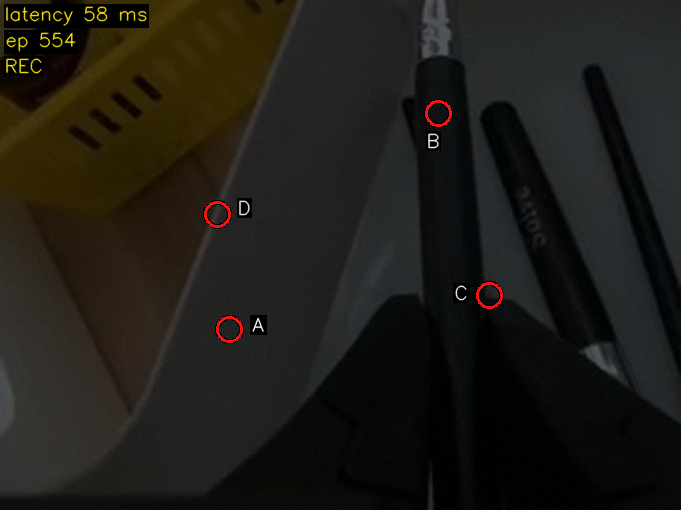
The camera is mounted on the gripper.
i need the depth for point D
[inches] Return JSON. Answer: {"value_in": 6.6}
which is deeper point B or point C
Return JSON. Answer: {"value": "point C"}
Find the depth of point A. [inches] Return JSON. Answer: {"value_in": 7.0}
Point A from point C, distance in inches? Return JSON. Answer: {"value_in": 2.5}
